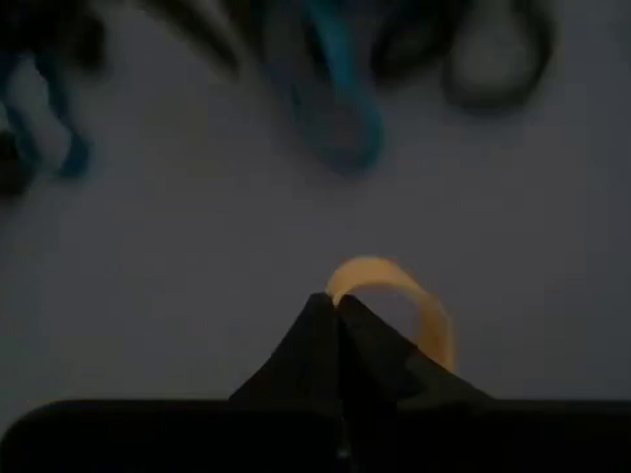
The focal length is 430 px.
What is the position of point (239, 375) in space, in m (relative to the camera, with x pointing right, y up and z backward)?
(-0.038, -0.070, -0.214)

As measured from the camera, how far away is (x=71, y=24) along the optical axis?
31.7 cm

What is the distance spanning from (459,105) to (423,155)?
1.24 inches

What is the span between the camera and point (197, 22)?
0.182m

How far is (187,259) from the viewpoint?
24.3 centimetres

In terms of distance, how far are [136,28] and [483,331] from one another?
1.031 ft

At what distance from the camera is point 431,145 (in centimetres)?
21.9

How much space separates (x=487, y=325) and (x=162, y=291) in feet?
0.562

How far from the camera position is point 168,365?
22.7 centimetres

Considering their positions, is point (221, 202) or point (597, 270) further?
point (221, 202)

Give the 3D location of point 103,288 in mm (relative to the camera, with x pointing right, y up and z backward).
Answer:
(-130, -32, -255)

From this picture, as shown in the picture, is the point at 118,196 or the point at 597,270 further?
the point at 118,196

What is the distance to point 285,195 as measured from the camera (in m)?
0.236

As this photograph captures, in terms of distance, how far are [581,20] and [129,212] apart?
0.884 feet

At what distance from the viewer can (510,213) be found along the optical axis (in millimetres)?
198

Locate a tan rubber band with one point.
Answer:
(395,292)

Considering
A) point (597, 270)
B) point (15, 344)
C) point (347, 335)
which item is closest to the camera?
point (347, 335)

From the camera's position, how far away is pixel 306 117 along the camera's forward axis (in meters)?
0.246
